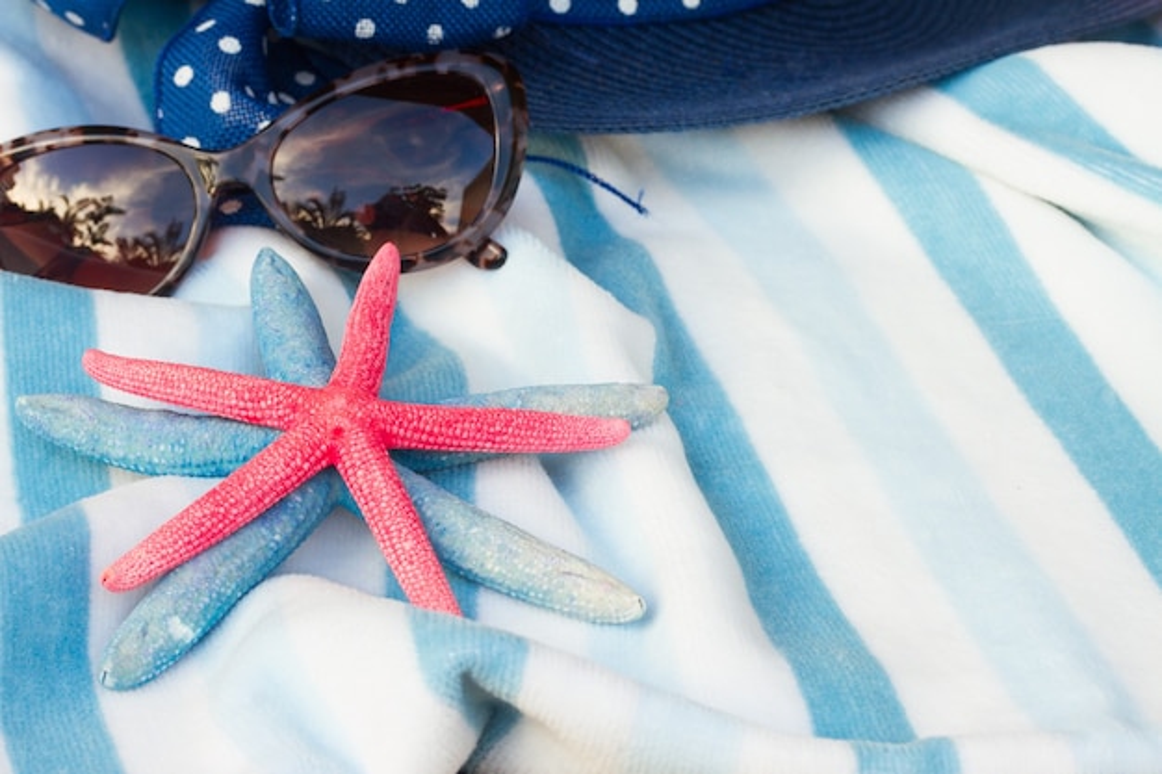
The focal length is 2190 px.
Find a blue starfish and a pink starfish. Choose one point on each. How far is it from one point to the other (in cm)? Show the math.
Blue starfish: pixel (318, 496), depth: about 50.4 cm
Pink starfish: pixel (333, 442), depth: about 50.4 cm
Gap in the image plane: about 1.3 cm
Depth gap = 50.4 - 50.4 = 0.0 cm
Straight-line distance = sqrt(gap in the image plane^2 + depth gap^2) = sqrt(1.3^2 + 0.0^2) = 1.3 cm
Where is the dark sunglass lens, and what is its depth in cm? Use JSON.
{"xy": [390, 166], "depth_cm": 58.8}
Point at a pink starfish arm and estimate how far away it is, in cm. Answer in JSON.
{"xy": [492, 429], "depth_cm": 51.0}
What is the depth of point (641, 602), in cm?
49.4
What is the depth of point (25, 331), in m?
0.549
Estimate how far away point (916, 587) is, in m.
0.531
